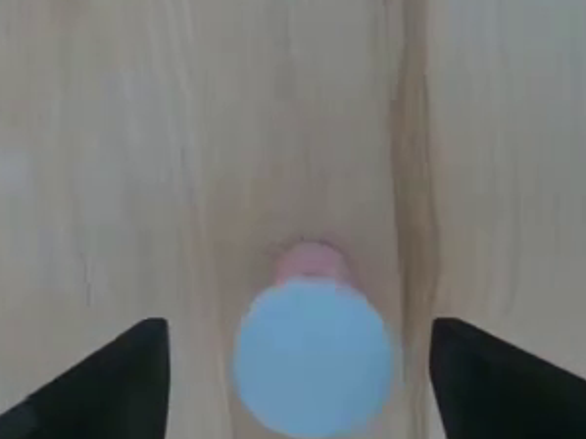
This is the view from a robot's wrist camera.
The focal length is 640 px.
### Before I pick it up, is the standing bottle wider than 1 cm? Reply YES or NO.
YES

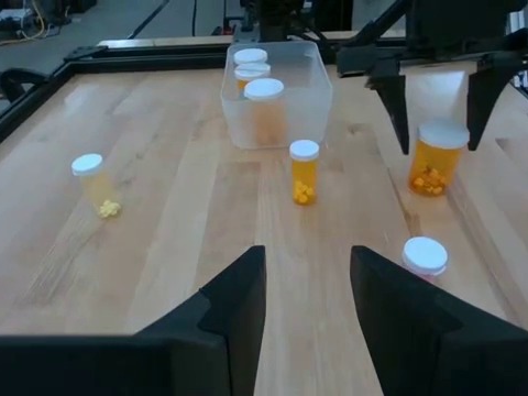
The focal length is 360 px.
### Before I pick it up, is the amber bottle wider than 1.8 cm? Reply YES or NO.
YES

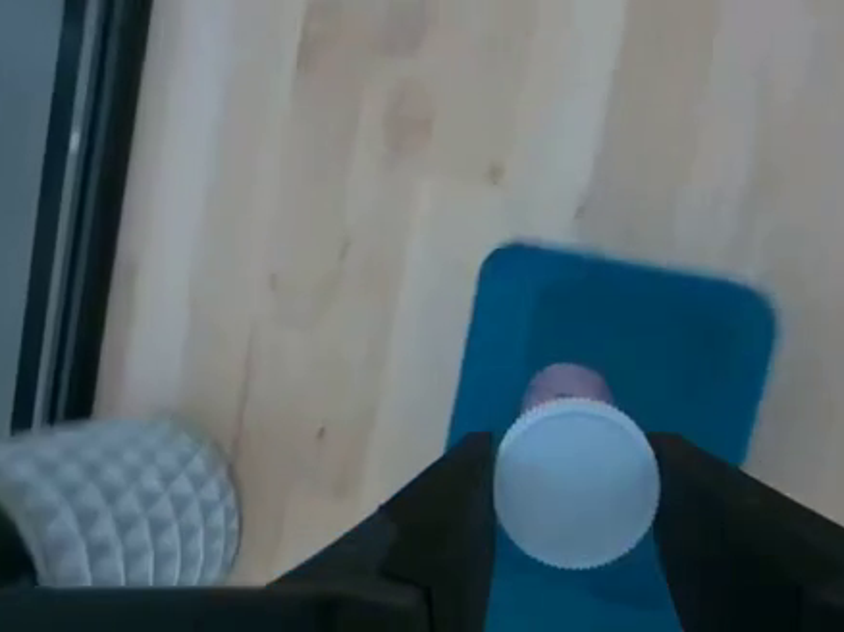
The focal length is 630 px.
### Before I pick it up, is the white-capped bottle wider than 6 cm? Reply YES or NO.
NO

